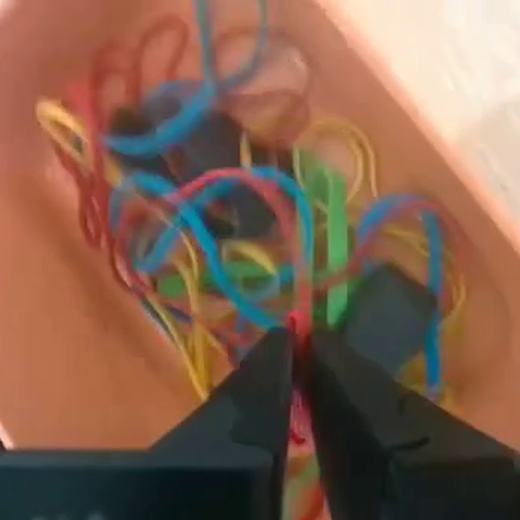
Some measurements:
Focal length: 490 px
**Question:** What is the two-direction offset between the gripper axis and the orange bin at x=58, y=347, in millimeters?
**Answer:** Left by 75 millimeters / down by 28 millimeters.

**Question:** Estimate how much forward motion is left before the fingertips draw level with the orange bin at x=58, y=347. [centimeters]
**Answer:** About 5 centimeters.

